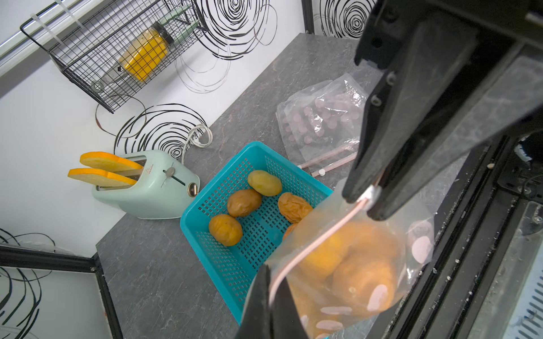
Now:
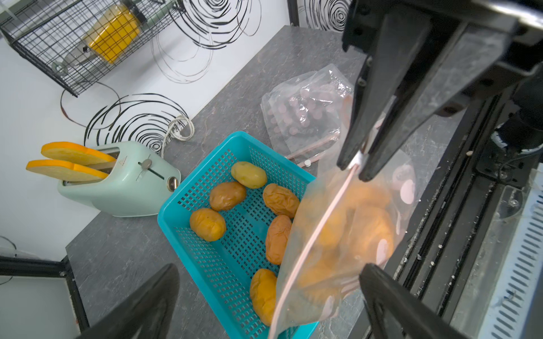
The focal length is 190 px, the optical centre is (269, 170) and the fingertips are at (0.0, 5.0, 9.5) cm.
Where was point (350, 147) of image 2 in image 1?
[362, 178]
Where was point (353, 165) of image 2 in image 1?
[362, 199]
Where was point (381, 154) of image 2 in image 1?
[399, 192]
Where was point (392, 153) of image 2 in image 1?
[414, 192]
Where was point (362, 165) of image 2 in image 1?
[373, 200]
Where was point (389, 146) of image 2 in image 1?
[410, 183]
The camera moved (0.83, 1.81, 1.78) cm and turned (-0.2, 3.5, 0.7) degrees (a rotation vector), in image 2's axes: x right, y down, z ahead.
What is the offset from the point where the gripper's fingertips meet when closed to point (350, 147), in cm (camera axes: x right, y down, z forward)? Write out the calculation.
Same point in image 1: (362, 178)
Lens distortion: small, but non-square pixels can throw off triangulation
Depth by eye ≈ 11.3 cm
Right of the camera = (x - centre x) · depth / focal length = (350 - 269) · 11.3 / 190 = 4.8 cm
Down from the camera = (y - centre y) · depth / focal length = (147 - 170) · 11.3 / 190 = -1.4 cm
Offset = (right, down, depth) - fingertips = (4.8, -1.4, 11.3) - (0.0, 5.0, 9.5) = (4.8, -6.4, 1.8) cm
Is that point where the fingertips would close? no
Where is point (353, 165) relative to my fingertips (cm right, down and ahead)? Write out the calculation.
Same point in image 1: (362, 199)
Lens distortion: small, but non-square pixels can throw off triangulation
Depth by eye ≈ 11.8 cm
Right of the camera = (x - centre x) · depth / focal length = (353 - 269) · 11.8 / 190 = 5.2 cm
Down from the camera = (y - centre y) · depth / focal length = (165 - 170) · 11.8 / 190 = -0.3 cm
Offset = (right, down, depth) - fingertips = (5.2, -0.3, 11.8) - (0.0, 5.0, 9.5) = (5.2, -5.3, 2.3) cm
Is that point where the fingertips would close? no
